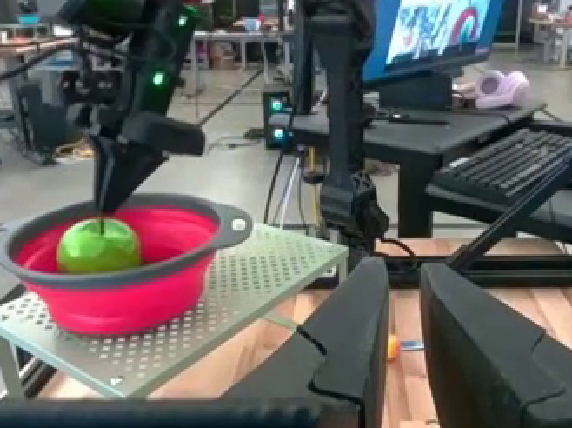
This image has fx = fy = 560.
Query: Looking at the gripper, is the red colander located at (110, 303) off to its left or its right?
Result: left
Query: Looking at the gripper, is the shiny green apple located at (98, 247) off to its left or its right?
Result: left
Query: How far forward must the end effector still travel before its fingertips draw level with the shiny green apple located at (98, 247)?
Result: Approx. 30 cm.
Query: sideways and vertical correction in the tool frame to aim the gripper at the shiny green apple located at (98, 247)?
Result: You'd move 21 cm left and 14 cm down.
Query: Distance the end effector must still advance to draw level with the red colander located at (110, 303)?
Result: About 26 cm along the axis.
